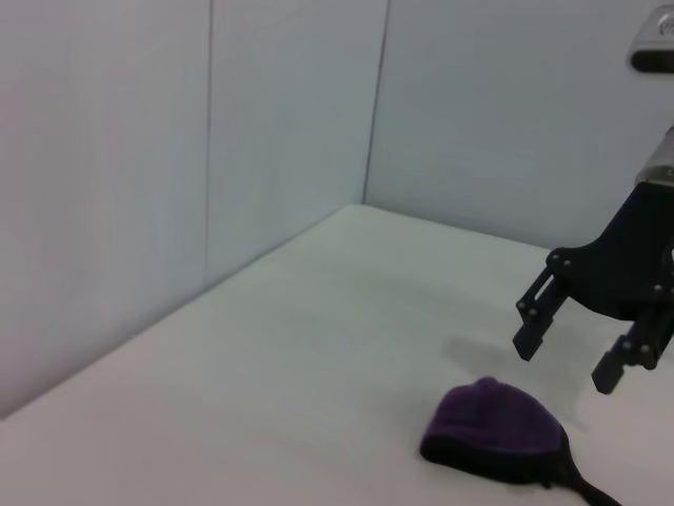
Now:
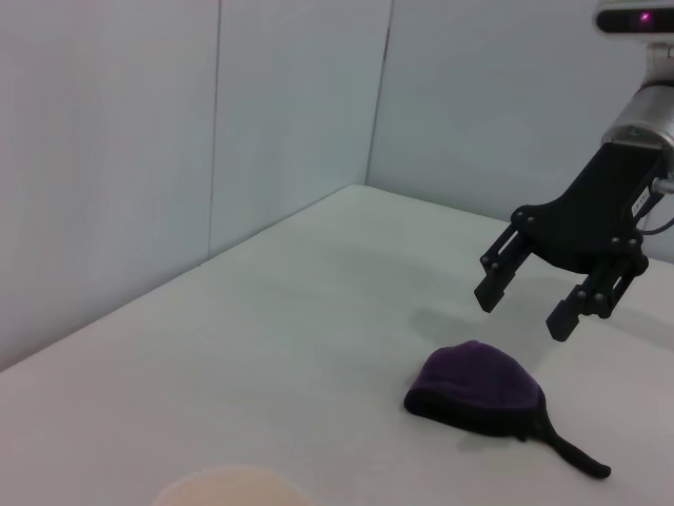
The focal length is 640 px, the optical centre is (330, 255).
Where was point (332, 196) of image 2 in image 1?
[333, 216]
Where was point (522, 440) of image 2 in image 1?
[547, 486]
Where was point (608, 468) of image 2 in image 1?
out of view
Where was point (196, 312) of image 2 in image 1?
[195, 349]
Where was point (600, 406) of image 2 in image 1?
[624, 445]
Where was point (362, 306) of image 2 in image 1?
[369, 337]
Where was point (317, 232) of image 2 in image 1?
[319, 256]
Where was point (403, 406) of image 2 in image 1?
[419, 452]
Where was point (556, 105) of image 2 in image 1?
[563, 122]
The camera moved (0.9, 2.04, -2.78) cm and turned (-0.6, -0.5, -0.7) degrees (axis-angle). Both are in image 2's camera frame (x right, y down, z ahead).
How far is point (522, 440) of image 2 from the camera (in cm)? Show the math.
Same point in image 1: (547, 486)
Lens distortion: small
Corrected for the turn = (547, 486) rotated by (0.6, 0.5, 0.7) degrees = (550, 482)
Parallax in y = 482 - 440 = 42 px
Pixels from centre = 482 - 255 = 227 px
Depth = (focal length × move down - pixels from centre × move ahead) / parallax = (640 × 2.04 - 227 × (-2.78)) / 42 = (1305.6 - (-631.06)) / 42 = 1936.66 / 42 = 46.1 cm
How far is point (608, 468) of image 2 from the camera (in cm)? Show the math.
Same point in image 1: out of view, so can't triangulate
Estimated depth ≈ 44.7 cm
